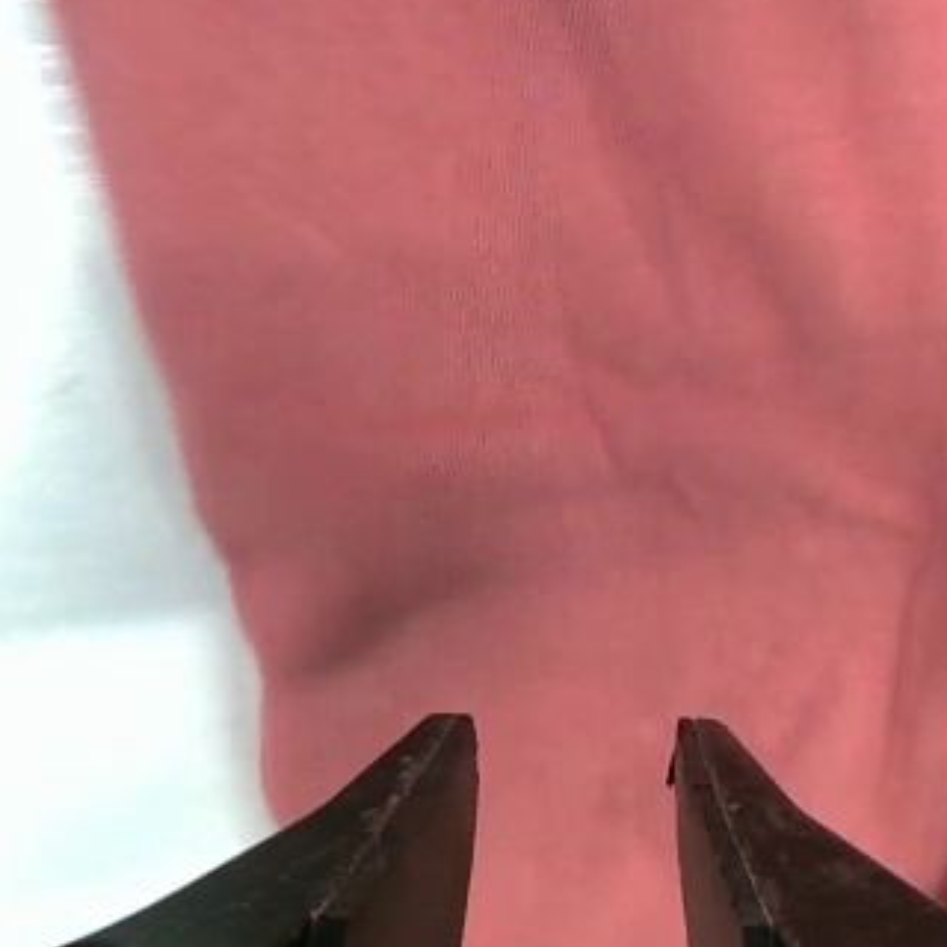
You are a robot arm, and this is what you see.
what's the side-to-side gap from the fingers to the cloth at (788, 329)
Give it in mm. 29 millimeters to the right
Estimate depth: the cloth at (788, 329). Give it in mm. 157 millimeters
